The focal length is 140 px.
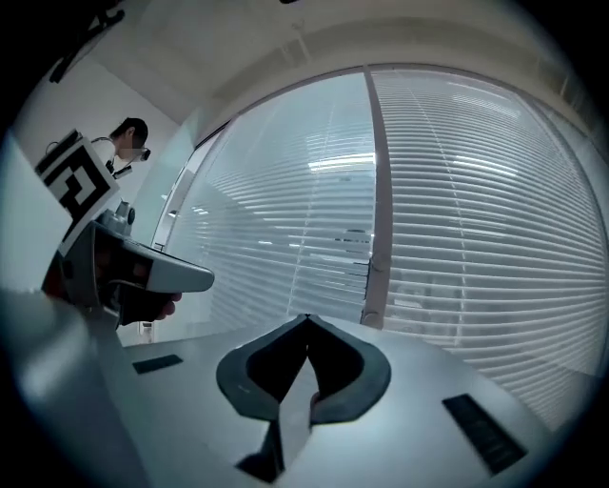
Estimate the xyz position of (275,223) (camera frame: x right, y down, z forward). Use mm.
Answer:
(-84, -54, 397)

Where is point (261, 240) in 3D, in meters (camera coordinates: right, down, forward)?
(-0.126, -0.006, 0.398)

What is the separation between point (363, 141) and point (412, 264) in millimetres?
365

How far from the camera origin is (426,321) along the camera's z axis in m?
0.179

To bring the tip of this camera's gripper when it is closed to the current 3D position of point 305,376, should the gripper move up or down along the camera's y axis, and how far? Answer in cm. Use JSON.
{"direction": "down", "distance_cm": 20.7}

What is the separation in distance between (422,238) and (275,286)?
0.326 m

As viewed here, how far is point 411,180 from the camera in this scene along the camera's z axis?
0.266m

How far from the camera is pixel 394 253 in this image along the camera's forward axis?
0.234 m

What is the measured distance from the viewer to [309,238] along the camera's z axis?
335 millimetres

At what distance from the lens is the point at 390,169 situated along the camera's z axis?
29.1cm

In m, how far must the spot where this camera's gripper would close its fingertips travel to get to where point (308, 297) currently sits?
0.191

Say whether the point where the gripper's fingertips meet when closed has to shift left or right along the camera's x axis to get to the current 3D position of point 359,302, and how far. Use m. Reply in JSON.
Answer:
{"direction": "right", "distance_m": 0.105}

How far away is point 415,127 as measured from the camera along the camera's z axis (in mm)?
301

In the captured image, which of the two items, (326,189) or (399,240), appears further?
(326,189)

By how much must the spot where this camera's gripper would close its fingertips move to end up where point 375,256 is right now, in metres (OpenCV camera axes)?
(0.135, -0.027, 0.141)

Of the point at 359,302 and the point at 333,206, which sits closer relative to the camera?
the point at 359,302

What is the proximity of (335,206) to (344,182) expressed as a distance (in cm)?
7.3

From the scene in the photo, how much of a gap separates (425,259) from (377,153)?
287mm

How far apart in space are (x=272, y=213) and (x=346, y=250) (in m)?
0.244

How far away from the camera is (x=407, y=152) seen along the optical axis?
0.289 metres

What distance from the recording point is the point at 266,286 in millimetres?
338

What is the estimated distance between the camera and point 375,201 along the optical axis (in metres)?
0.288

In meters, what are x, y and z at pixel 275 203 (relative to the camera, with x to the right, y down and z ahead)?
(-0.091, -0.120, 0.426)

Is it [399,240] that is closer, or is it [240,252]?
[399,240]

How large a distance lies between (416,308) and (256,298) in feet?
1.124
